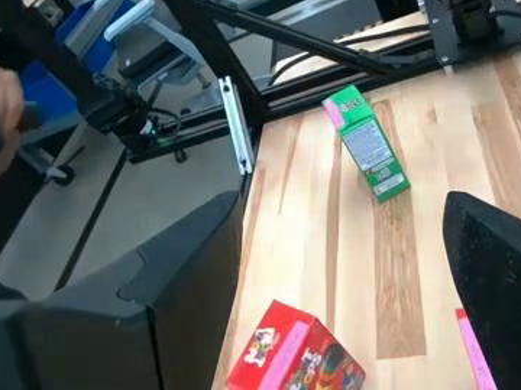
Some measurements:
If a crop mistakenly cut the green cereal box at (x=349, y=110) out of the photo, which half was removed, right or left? right
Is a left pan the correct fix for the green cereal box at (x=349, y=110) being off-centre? no
